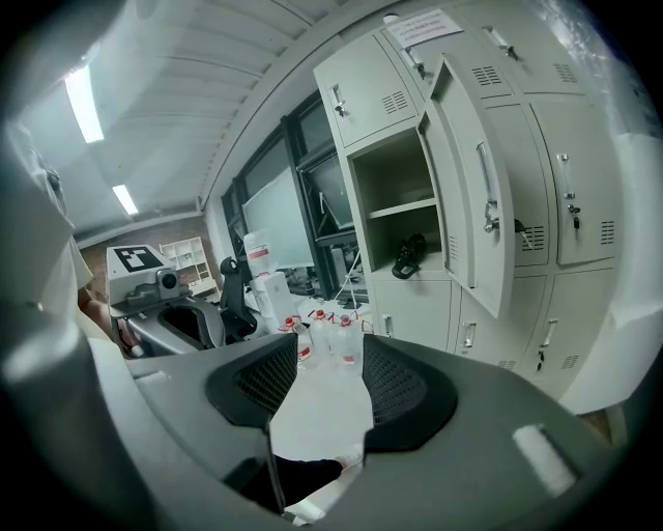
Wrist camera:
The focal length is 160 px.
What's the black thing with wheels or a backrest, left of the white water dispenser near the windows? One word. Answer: Chair
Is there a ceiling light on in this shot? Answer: Yes, the ceiling lights at the upper left are on.
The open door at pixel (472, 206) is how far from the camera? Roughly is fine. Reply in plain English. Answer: The camera is separated from the open door at pixel (472, 206) by 0.2 m.
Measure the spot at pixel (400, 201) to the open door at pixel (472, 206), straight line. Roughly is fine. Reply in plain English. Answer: The Euclidean distance from the spot at pixel (400, 201) to the open door at pixel (472, 206) measures 0.6 m.
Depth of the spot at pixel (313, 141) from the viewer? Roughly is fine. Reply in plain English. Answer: The photo places the spot at pixel (313, 141) at a depth of 1.5 m.
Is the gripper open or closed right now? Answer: It's open.
